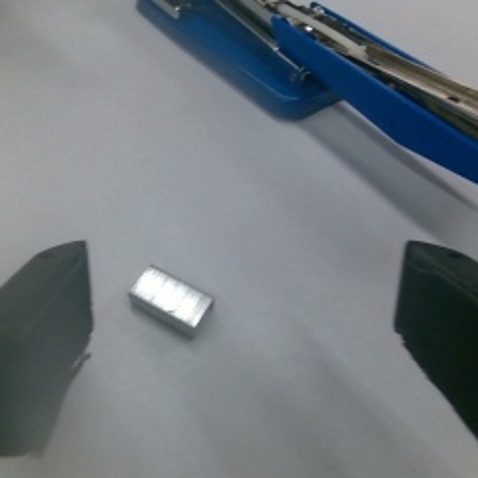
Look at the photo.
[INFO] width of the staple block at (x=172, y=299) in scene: 14 millimeters.
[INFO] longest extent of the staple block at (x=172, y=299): 25 millimeters.
